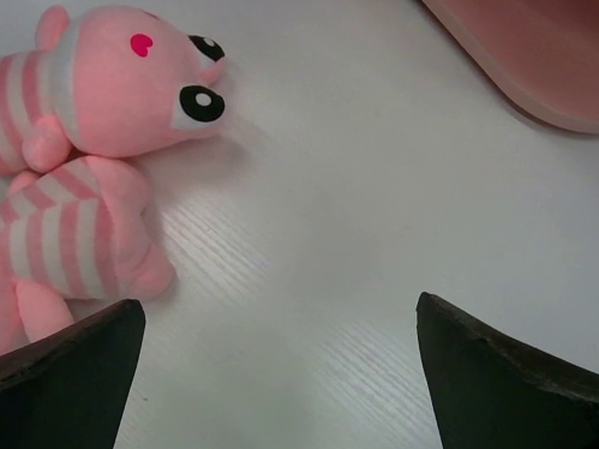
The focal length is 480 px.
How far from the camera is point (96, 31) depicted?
11.33 inches

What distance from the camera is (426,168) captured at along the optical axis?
36.5 centimetres

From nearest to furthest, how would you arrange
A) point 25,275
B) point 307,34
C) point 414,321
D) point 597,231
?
1. point 25,275
2. point 414,321
3. point 597,231
4. point 307,34

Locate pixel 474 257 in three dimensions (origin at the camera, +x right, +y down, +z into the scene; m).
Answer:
(0.128, 0.024, 0.345)

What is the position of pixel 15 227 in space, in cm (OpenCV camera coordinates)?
(-16.0, 0.2, 26.3)

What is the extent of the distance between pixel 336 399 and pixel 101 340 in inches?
8.95

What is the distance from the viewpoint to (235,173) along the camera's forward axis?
14.04 inches

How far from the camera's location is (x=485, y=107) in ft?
1.256

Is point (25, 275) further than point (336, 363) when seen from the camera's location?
No

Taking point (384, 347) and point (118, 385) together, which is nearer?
point (118, 385)

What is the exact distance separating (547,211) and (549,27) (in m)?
0.146

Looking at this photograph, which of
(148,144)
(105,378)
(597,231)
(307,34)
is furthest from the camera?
(307,34)

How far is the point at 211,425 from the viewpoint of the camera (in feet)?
0.993

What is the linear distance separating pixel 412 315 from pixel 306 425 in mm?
104

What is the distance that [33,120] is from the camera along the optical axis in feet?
0.976

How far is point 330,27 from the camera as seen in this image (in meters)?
0.399

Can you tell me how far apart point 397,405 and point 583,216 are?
0.662 ft

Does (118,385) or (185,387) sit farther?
(185,387)

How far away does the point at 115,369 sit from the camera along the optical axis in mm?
124

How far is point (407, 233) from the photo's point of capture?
0.349 m

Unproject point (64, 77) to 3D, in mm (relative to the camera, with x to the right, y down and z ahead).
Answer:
(-141, -88, 285)

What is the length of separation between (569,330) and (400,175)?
0.536 ft

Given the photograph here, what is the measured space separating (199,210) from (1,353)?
153 millimetres
